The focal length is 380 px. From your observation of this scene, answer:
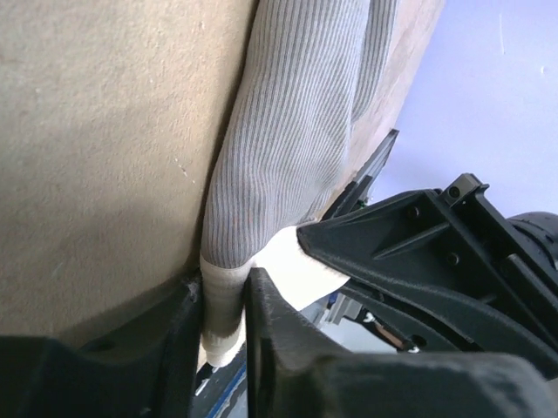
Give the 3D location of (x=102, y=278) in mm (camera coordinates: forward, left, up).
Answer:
(92, 45, -18)

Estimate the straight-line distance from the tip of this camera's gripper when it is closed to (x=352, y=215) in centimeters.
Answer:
7.2

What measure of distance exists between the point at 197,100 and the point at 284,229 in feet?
0.26

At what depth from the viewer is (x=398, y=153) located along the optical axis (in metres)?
0.74

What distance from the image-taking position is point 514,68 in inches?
23.47

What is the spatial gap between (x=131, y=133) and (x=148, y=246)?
38 millimetres

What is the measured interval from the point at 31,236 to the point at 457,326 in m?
0.17

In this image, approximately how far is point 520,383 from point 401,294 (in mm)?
146

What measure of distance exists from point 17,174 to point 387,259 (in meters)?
0.15

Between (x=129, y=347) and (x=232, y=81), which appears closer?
(x=129, y=347)

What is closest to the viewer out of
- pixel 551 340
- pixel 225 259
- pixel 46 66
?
pixel 46 66

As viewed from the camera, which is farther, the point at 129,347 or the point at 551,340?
the point at 551,340

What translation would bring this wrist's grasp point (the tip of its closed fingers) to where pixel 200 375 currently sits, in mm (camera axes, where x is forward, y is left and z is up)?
(70, 28, -72)

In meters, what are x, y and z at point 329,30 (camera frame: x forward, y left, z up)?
(0.114, -0.015, 0.054)

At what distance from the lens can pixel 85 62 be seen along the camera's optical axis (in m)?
0.06

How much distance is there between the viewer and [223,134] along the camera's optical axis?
120 mm

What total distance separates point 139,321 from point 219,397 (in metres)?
0.21

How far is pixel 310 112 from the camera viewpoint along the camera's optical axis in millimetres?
129

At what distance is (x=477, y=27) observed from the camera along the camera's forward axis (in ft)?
1.95

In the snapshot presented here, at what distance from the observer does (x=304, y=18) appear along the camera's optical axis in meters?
0.11

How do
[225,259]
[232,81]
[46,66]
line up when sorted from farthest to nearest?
[225,259]
[232,81]
[46,66]

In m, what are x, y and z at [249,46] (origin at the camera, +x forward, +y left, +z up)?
(0.111, 0.009, 0.048)

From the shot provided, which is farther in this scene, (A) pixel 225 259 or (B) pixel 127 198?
(A) pixel 225 259

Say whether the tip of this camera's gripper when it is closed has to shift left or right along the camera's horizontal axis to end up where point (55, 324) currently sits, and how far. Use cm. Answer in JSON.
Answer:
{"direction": "left", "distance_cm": 3.3}

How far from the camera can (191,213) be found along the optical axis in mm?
122

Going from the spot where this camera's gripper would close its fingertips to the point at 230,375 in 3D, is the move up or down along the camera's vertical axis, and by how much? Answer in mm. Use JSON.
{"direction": "down", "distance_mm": 97}

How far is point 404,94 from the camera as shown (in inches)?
24.76
